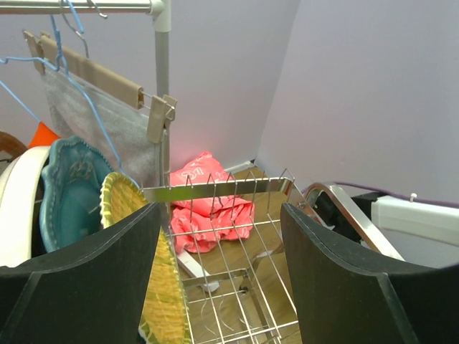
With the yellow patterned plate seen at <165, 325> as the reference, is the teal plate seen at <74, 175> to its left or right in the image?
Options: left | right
left
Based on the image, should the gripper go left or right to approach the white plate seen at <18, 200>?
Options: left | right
left
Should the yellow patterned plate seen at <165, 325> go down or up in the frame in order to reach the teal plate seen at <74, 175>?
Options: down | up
up
